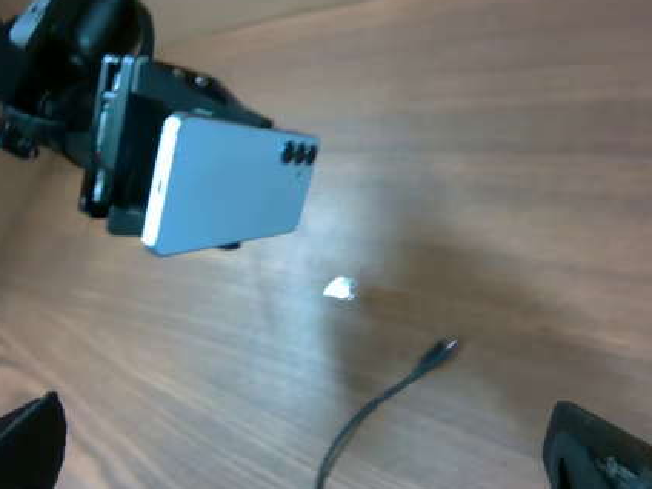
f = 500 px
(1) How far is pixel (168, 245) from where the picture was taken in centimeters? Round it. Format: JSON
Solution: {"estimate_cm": 24}
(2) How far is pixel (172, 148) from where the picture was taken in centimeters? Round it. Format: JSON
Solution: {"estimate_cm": 23}
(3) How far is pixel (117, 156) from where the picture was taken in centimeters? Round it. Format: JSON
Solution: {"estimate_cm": 29}
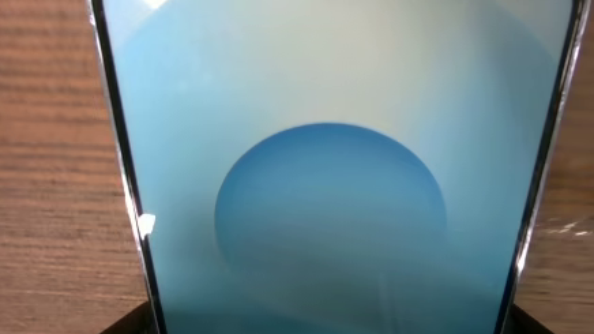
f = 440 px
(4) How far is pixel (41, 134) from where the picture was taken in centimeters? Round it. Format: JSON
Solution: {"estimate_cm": 10}
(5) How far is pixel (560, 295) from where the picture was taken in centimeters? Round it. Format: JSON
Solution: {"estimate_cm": 10}
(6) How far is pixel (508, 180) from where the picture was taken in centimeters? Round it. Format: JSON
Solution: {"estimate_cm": 7}
